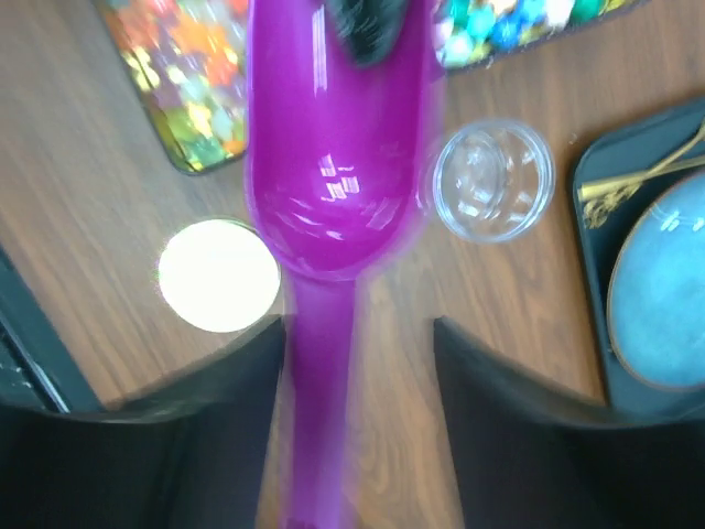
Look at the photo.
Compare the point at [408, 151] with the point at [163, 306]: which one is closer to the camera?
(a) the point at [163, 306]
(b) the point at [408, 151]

b

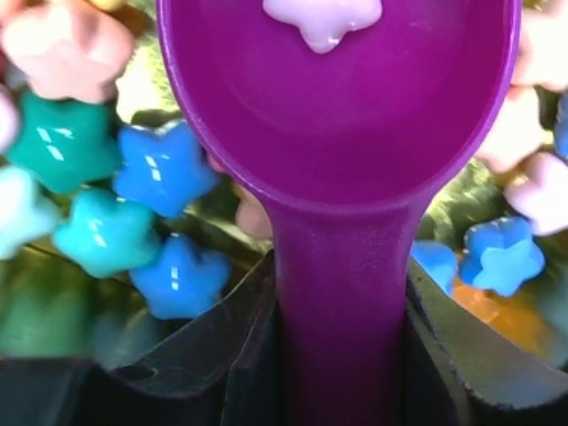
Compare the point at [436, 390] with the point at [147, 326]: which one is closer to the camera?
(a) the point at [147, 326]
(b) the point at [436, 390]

b

